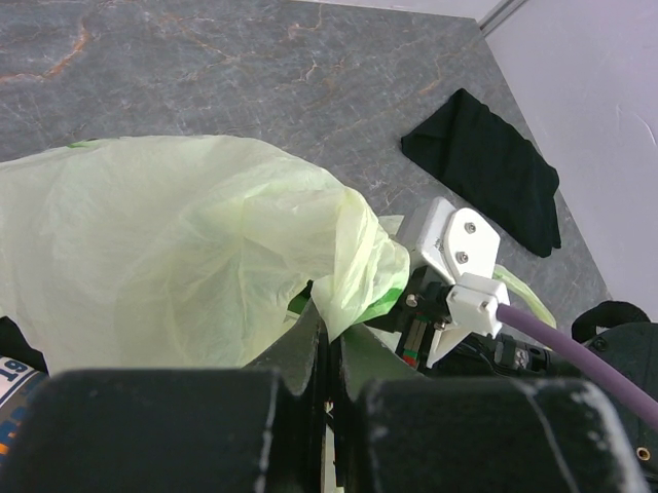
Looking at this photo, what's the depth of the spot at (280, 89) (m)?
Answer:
0.518 m
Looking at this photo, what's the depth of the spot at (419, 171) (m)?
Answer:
0.611 m
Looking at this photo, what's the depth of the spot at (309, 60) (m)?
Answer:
0.561 m
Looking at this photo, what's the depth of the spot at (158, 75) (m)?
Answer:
0.436 m
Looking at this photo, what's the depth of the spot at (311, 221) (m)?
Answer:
0.139 m
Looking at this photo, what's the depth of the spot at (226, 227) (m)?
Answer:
0.156 m
